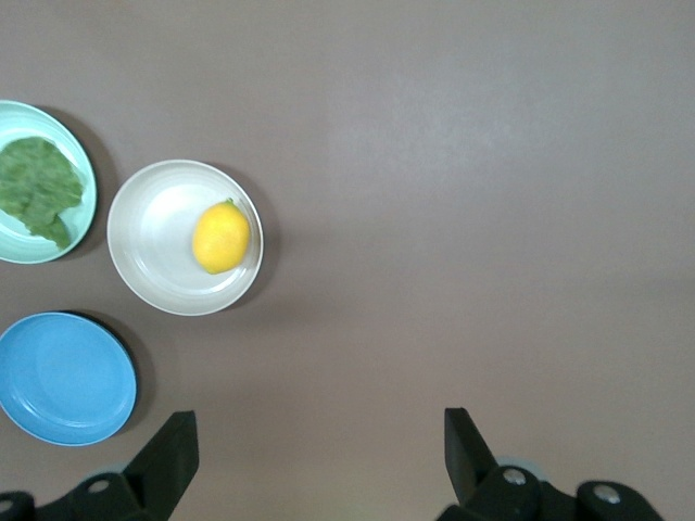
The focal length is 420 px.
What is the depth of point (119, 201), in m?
0.518
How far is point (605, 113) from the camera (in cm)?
50.7
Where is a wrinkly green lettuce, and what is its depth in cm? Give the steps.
Location: (39, 181)
Edges: (41, 138), (41, 236)
Apparent size = 236 - 138 = 98 px
Physical size ~ 12.2 cm
Depth = focal length * physical size / apparent size = 420 * 12.2 / 98 = 52.3 cm
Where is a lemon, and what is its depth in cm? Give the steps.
Location: (223, 230)
Edges: (206, 210), (234, 266)
Apparent size = sqrt((234 - 206)**2 + (266 - 210)**2) = 63 px
Physical size ~ 7.4 cm
Depth = focal length * physical size / apparent size = 420 * 7.4 / 63 = 49.3 cm
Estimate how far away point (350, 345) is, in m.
0.577
